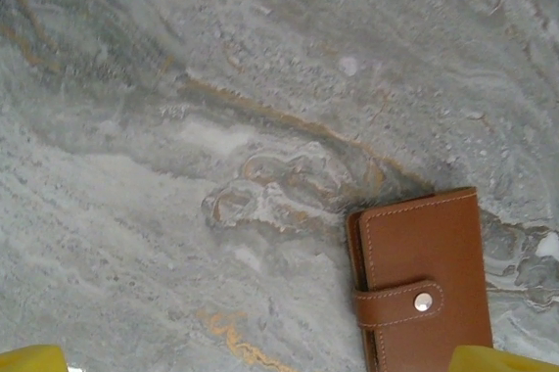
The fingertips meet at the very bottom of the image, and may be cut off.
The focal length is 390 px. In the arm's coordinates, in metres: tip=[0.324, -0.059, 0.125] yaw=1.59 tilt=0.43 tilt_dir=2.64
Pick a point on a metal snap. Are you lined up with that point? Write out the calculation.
Metal snap: at (423, 300)
Where the gripper would land: (209, 273)
Error right in the picture ≈ 0.110 m
Error up in the picture ≈ -0.013 m
Picture right, in the arm's axes = (cos(yaw), sin(yaw)) = (cos(1.59), sin(1.59)) = (-0.019, 1.000)
Picture up, in the arm's axes = (-sin(yaw), cos(yaw)) = (-1.000, -0.019)
Move = error right × picture right + error up × picture up = 0.110 × (-0.019, 1.000) + (-0.013) × (-1.000, -0.019) = (0.011, 0.110) m
Target = tip + move = (0.324, -0.059) + (0.011, 0.110) = (0.335, 0.051) m
Distance to move = √(0.011² + 0.110²) = 0.111 m
Lined up (within 0.02 m)? 0.111 ≥ 0.02, so no
